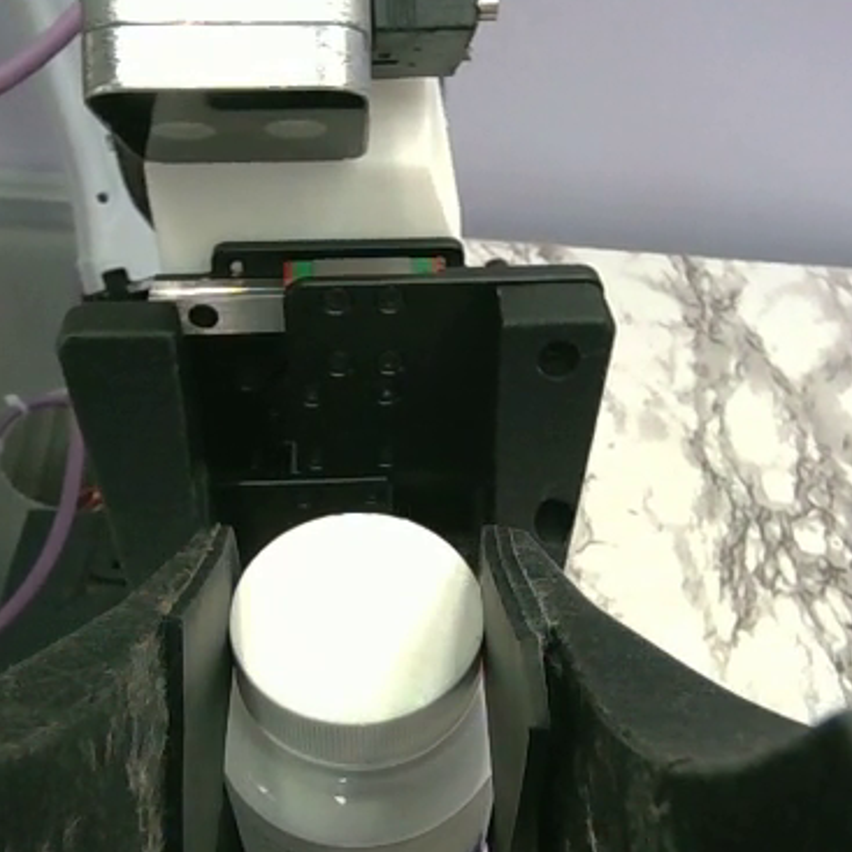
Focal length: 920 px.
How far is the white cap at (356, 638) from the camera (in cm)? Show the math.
Actual size ≈ 3.8 cm
Opposite edges: (356, 516), (356, 762)
Apparent size = 762 − 516 = 246 px
Distance from the camera = focal length × actual size ÷ apparent size = 920 × 3.8 ÷ 246 = 14.2 cm
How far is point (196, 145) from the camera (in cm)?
15.7
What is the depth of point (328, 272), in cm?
17.5
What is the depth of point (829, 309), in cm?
75.1
